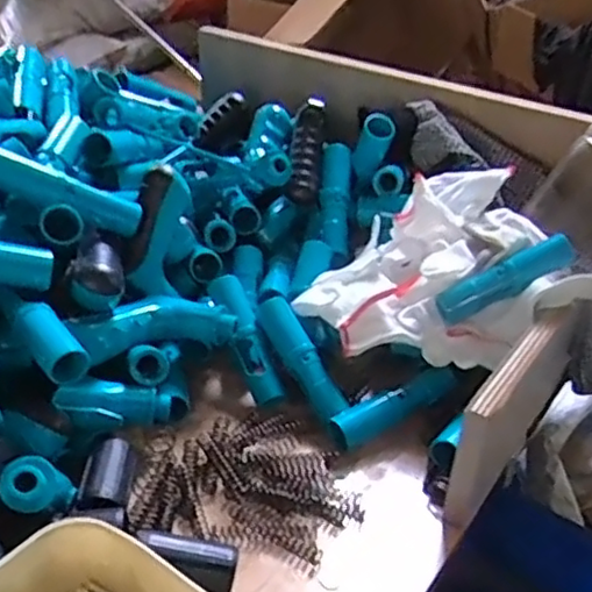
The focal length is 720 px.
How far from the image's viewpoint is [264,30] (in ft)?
9.26

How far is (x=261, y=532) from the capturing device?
50.0 cm

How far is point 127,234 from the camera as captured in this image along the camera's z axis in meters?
0.62

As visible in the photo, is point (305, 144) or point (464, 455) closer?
point (464, 455)

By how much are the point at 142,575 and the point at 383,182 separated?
1.528ft

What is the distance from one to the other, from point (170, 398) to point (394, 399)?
181 mm

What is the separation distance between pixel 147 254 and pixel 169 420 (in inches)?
5.76

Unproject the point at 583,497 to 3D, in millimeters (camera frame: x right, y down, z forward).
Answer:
(435, 303, 1026)

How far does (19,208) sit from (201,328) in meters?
0.17

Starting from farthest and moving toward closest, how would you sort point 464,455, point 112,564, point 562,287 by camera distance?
1. point 562,287
2. point 464,455
3. point 112,564

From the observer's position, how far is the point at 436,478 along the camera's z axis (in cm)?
53.2

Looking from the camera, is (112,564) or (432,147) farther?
(432,147)

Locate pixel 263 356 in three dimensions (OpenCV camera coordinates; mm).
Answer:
(-28, 53, 626)

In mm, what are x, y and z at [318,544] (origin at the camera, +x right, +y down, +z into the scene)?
(15, 174, 485)

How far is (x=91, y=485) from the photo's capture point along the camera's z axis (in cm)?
50.0

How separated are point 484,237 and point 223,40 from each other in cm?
49.7

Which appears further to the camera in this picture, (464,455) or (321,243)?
(321,243)

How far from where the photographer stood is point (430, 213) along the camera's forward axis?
64.3 centimetres

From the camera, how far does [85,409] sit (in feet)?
1.80

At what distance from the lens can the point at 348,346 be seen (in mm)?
606

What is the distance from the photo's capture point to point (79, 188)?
1.957 feet

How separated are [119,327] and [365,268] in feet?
0.71

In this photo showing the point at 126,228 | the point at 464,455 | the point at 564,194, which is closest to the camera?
the point at 464,455
